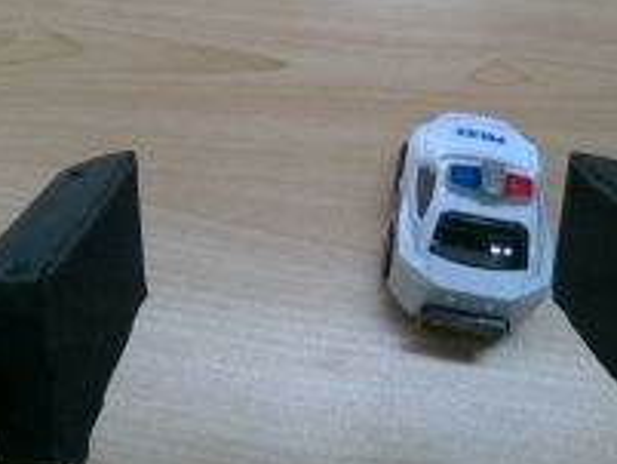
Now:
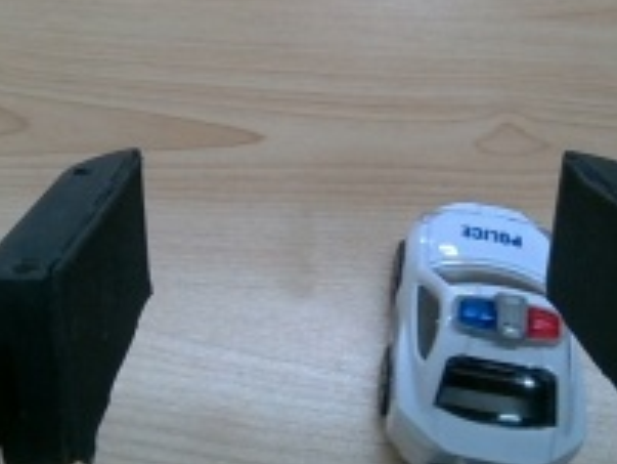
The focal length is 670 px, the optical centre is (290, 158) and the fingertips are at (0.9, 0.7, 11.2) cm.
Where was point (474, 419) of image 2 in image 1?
[460, 263]
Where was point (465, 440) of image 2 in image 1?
[453, 278]
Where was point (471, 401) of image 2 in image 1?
[458, 253]
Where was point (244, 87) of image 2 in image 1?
[270, 24]
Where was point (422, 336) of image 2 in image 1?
[419, 203]
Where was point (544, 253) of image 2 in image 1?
[525, 153]
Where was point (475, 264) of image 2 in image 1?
[466, 153]
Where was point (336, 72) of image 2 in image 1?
[350, 14]
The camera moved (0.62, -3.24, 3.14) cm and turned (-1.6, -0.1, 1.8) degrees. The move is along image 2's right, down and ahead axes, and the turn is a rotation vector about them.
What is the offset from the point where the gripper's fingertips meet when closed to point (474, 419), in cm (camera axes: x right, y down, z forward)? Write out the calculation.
In image 1: (460, 263)
Lens distortion: small
With the camera's turn undone = (460, 263) rotated by (1.6, 0.1, -1.8) degrees = (463, 239)
Shift in y = 239 - 419 = -180 px
Pixels from centre = 239 - 158 = 81 px
Depth = (focal length * move down - pixels from centre * move ahead) / shift = (670 * (-3.24) - 81 * 3.14) / (-180) = (-2170.8 - 254.34) / (-180) = -2425.14 / (-180) = 13.5 cm
Right of the camera = (x - centre x) * depth / focal length = (474 - 290) * 13.5 / 670 = 3.7 cm
Down from the camera = (y - centre y) * depth / focal length = (419 - 158) * 13.5 / 670 = 5.3 cm
From the fingertips = (right, down, depth) - fingertips = (3.7, 5.3, 13.5) - (0.9, 0.7, 11.2) = (2.8, 4.6, 2.3) cm
Would closing now pinch that exact spot? no
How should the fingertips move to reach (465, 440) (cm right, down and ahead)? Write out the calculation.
In image 1: (453, 278)
Lens distortion: small
With the camera's turn undone = (453, 278) rotated by (1.6, 0.1, -1.8) degrees = (457, 254)
Shift in y = 254 - 440 = -186 px
Pixels from centre = 254 - 158 = 96 px
Depth = (focal length * move down - pixels from centre * move ahead) / shift = (670 * (-3.24) - 96 * 3.14) / (-186) = (-2170.8 - 301.44) / (-186) = -2472.24 / (-186) = 13.3 cm
Right of the camera = (x - centre x) * depth / focal length = (465 - 290) * 13.3 / 670 = 3.5 cm
Down from the camera = (y - centre y) * depth / focal length = (440 - 158) * 13.3 / 670 = 5.6 cm
From the fingertips = (right, down, depth) - fingertips = (3.5, 5.6, 13.3) - (0.9, 0.7, 11.2) = (2.6, 4.9, 2.1) cm
Would closing now pinch that exact spot? no
